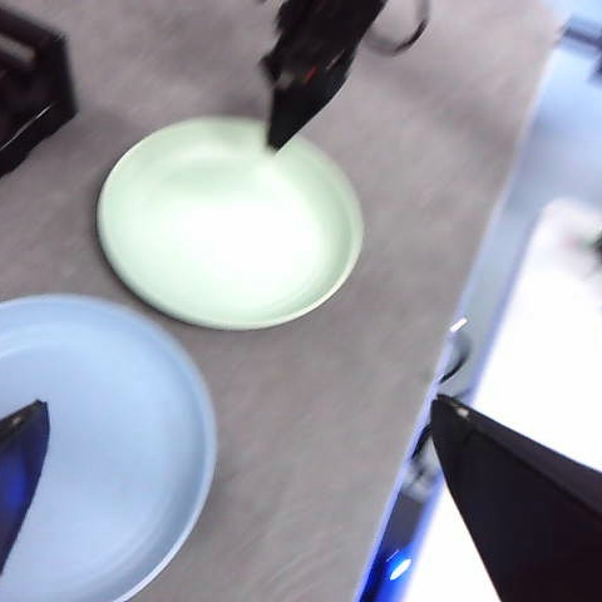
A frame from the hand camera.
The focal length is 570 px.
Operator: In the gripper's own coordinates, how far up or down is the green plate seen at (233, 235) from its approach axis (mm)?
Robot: 38 mm down
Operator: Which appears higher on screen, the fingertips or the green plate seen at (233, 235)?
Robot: the green plate seen at (233, 235)
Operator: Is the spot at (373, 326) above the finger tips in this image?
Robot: yes
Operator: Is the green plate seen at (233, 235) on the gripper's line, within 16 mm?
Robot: no
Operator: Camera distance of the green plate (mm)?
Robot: 459 mm
